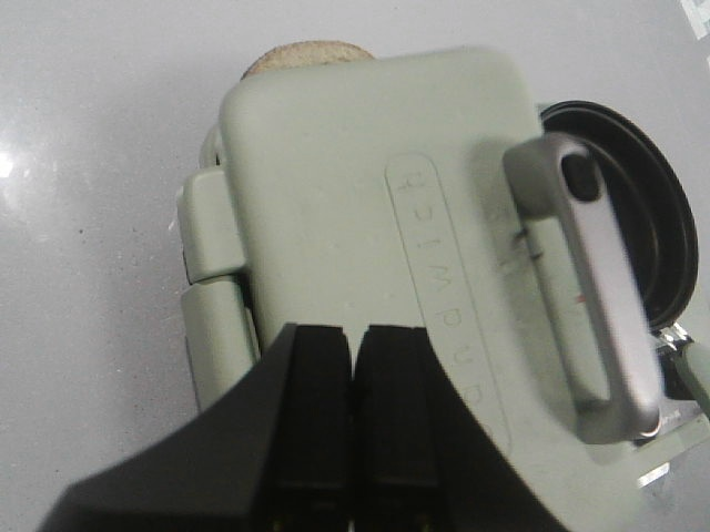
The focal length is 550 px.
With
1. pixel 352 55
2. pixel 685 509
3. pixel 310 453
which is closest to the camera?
pixel 310 453

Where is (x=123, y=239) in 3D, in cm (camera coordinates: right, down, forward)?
(-12.8, -0.2, 30.4)

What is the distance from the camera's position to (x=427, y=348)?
0.107 meters

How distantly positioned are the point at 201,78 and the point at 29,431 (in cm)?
22.2

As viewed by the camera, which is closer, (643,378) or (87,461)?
(643,378)

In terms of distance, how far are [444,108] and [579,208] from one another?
81mm

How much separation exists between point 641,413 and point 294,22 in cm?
32.6

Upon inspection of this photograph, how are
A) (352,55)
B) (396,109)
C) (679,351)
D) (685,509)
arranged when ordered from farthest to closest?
(685,509), (679,351), (352,55), (396,109)

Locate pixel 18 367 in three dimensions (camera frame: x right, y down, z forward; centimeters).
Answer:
(-16.3, 6.0, 26.7)

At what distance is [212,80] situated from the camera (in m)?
0.355

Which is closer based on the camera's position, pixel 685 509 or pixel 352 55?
pixel 352 55

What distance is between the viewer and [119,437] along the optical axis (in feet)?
0.909

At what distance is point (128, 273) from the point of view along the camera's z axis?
30.1 cm

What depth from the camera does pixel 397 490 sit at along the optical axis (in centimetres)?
7.1

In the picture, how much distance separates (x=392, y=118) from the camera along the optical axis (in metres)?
0.261

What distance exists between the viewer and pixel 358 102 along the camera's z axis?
257mm

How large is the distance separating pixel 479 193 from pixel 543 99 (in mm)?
274

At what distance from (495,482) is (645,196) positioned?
409 mm

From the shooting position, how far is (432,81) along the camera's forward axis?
0.273m

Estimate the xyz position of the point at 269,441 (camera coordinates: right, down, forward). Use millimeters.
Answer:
(-12, 27, 75)

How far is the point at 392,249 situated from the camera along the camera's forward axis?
0.247m

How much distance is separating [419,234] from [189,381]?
15.1 centimetres

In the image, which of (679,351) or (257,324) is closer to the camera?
(257,324)
